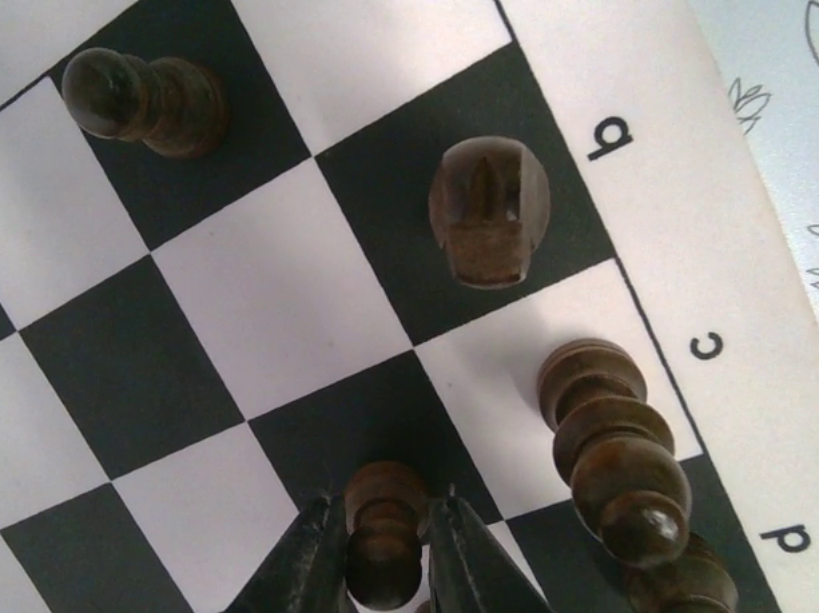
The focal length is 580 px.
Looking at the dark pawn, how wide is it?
1.1 centimeters.

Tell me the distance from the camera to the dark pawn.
8.6 centimeters.

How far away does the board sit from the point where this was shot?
10.7 centimeters.

